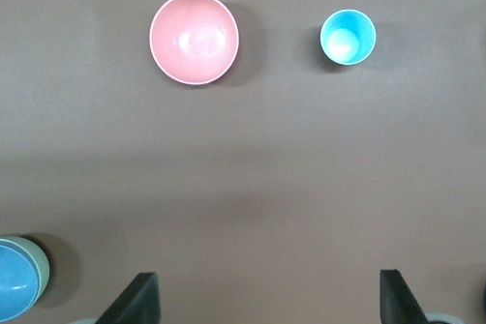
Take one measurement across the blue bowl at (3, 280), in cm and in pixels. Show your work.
Real span ≈ 11.5 cm
Edges: (11, 247), (11, 318)
Span in pixels = 318 - 247 = 71 px
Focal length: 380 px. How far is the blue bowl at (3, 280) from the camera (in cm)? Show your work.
Depth = focal length · real span / span in pixels = 380 · 11.5 / 71 = 61.5 cm
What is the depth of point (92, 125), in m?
0.63
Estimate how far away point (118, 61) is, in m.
0.62
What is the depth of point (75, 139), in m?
0.64
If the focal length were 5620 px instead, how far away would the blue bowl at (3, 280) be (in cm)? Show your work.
Depth = focal length · real span / span in pixels = 5620 · 11.5 / 71 = 910.3 cm
